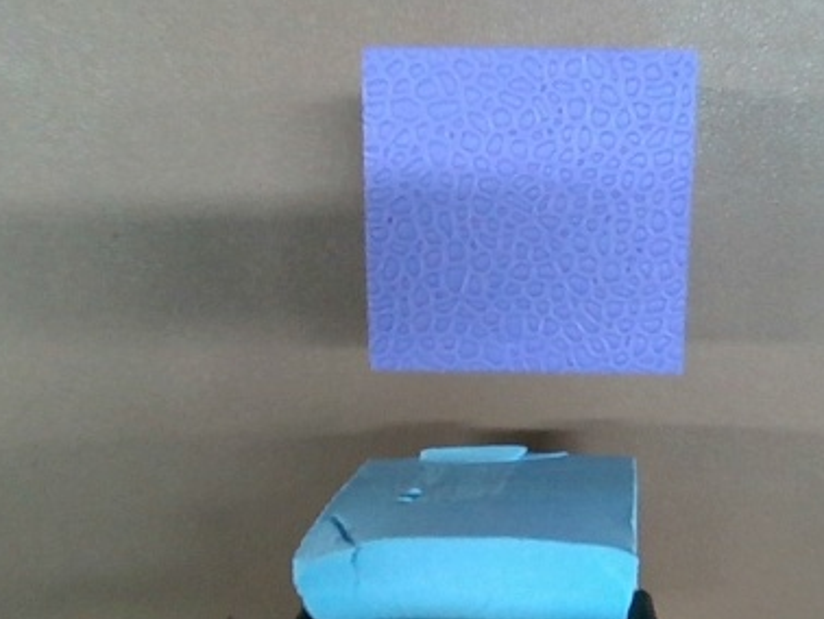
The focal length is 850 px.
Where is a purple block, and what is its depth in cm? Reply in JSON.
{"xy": [526, 210], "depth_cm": 15.0}
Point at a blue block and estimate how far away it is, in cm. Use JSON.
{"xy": [465, 580], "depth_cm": 14.0}
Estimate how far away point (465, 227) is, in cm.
15.1
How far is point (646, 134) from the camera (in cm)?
14.5
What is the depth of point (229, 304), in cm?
21.6
